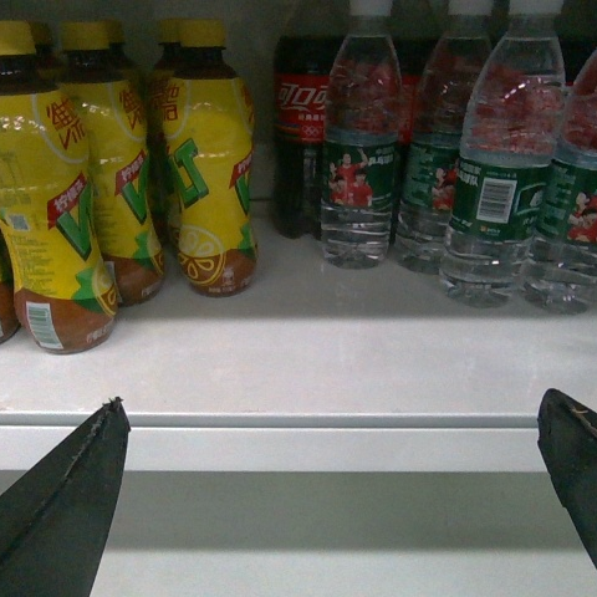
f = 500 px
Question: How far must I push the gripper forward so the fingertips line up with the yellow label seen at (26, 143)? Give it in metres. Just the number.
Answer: 0.209

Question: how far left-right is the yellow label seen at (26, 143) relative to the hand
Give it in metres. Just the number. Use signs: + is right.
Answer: -0.149

